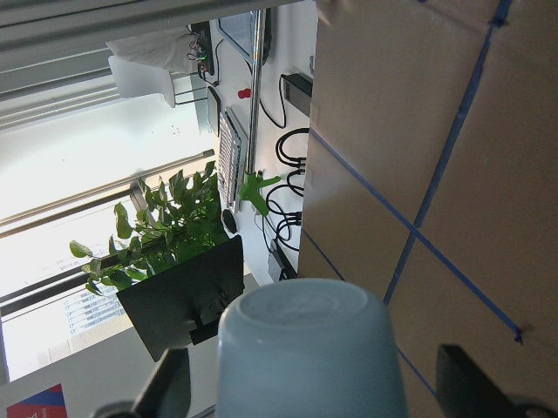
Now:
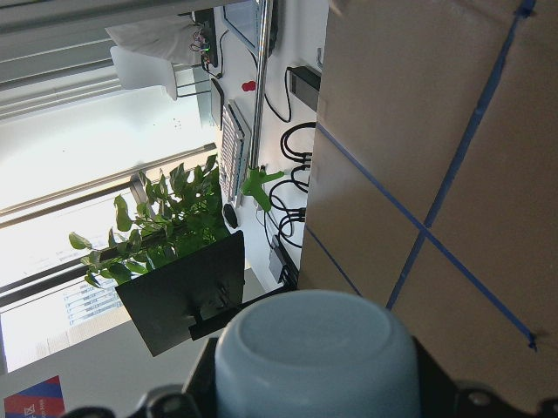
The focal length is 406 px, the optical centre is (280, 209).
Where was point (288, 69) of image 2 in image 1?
[281, 76]
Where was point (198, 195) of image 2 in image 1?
[197, 201]
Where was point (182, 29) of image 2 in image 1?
[179, 38]
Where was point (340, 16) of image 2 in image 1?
[329, 25]
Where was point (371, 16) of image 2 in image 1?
[358, 25]
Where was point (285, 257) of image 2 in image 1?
[283, 260]
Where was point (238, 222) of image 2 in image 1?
[237, 227]
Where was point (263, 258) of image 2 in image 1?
[262, 262]
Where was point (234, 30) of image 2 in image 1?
[229, 39]
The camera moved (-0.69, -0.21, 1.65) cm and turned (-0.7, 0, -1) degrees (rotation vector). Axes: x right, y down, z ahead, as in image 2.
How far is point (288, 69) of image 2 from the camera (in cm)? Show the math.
Match in image 1: (281, 76)
Lens distortion: small
Corrected for the turn = (281, 76) rotated by (0.7, 0, 1) degrees = (283, 71)
Parallax in x = 283 - 288 = -5 px, too small to triangulate
Depth by eye ~ 75.6 cm
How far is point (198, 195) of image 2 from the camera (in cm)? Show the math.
Match in image 1: (197, 201)
Lens distortion: small
Corrected for the turn = (197, 201) rotated by (0.7, 0, 1) degrees = (197, 195)
Parallax in x = 197 - 198 = -1 px, too small to triangulate
Depth by eye ~ 300.4 cm
